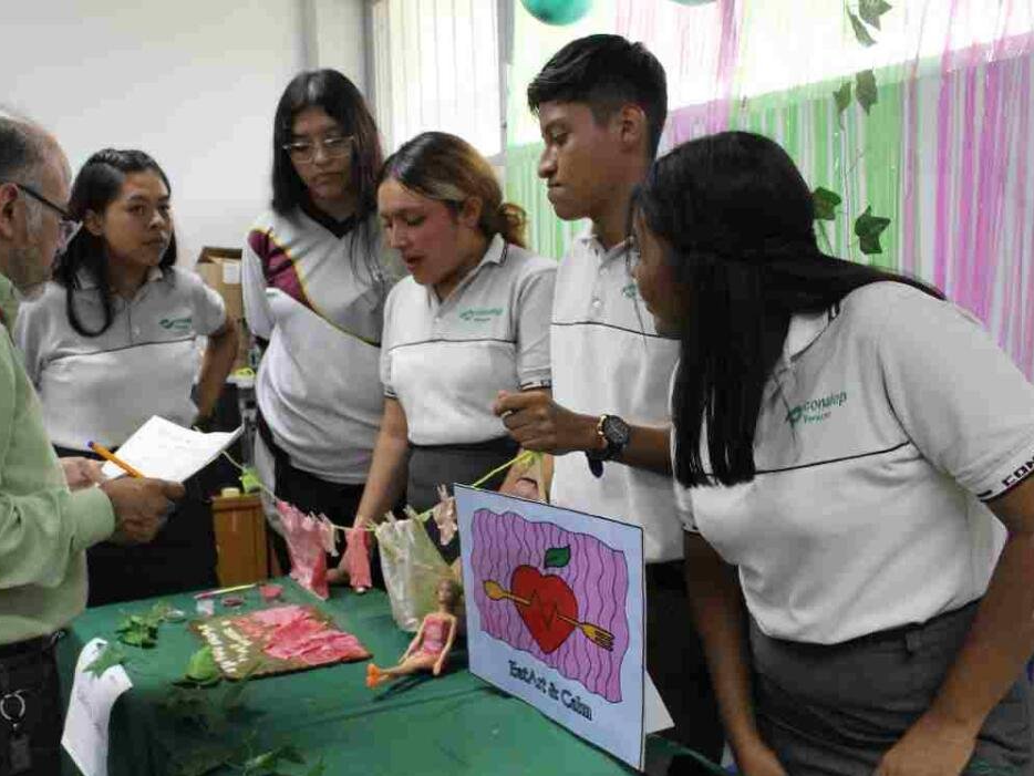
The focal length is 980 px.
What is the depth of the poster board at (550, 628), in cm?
121.8
